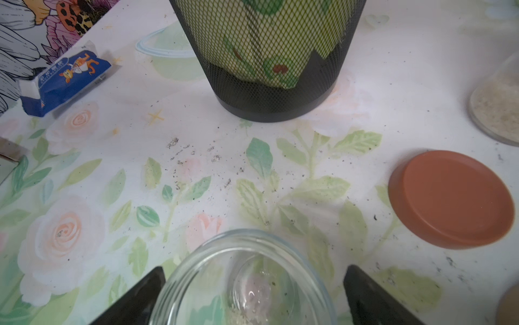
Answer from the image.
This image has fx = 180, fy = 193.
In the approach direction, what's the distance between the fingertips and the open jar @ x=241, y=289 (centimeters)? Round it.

4 centimeters.

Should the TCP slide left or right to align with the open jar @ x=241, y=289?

Left.

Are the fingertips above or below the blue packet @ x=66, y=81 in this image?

Below.

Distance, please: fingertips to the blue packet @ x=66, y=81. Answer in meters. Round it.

0.41 meters.

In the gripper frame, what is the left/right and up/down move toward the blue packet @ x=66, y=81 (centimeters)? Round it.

31 centimeters to the left, 8 centimeters up.

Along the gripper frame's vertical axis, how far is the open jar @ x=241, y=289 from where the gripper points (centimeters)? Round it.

7 centimeters down.

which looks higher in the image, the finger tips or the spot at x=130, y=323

The finger tips.

